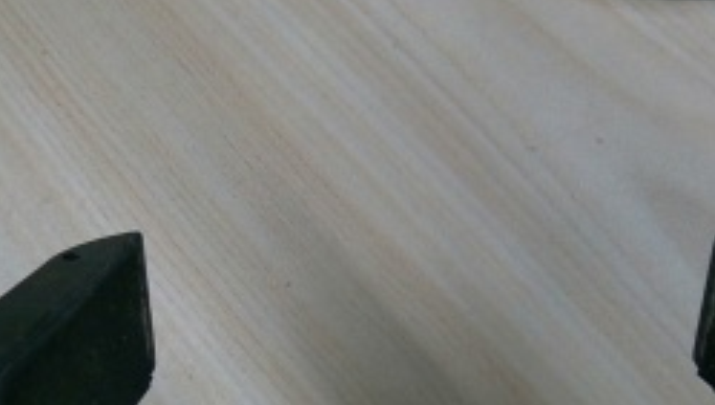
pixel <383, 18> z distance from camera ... 16 cm
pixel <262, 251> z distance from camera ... 15 cm
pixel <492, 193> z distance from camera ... 15 cm
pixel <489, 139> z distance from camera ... 15 cm
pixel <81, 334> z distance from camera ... 7 cm
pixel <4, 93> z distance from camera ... 16 cm
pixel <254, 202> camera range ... 15 cm
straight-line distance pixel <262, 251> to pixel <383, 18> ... 7 cm
